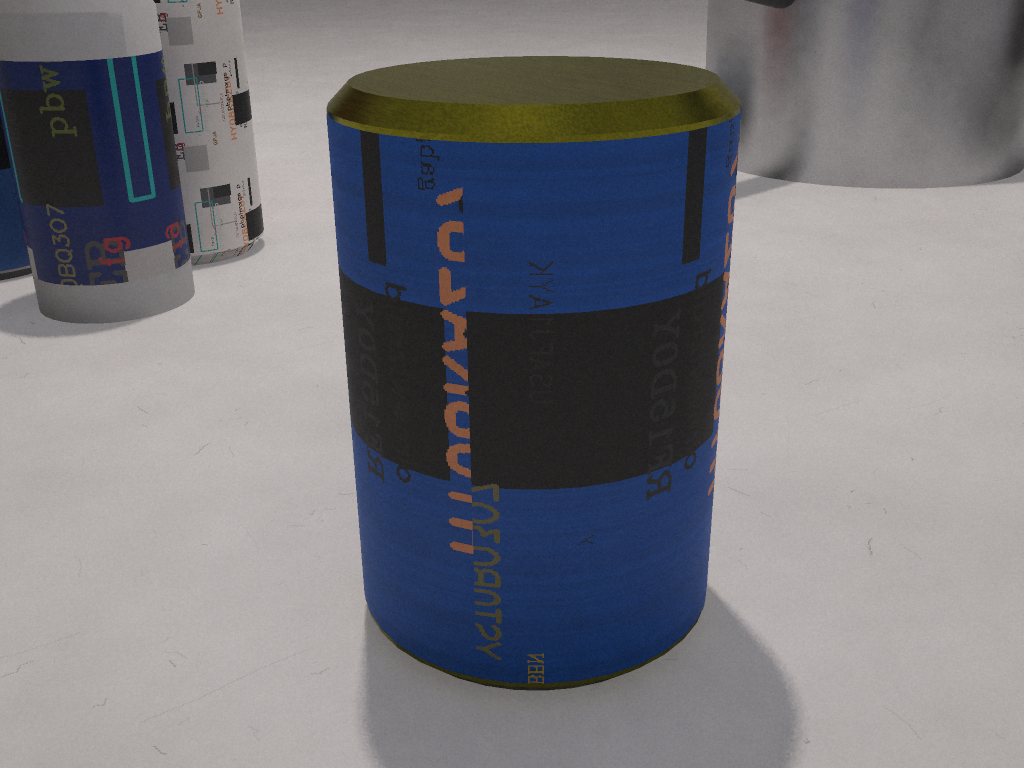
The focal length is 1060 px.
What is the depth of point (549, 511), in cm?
18.3
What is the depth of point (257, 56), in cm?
123.9
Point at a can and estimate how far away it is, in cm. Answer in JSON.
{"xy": [534, 354], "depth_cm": 17.1}
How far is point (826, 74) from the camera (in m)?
0.571
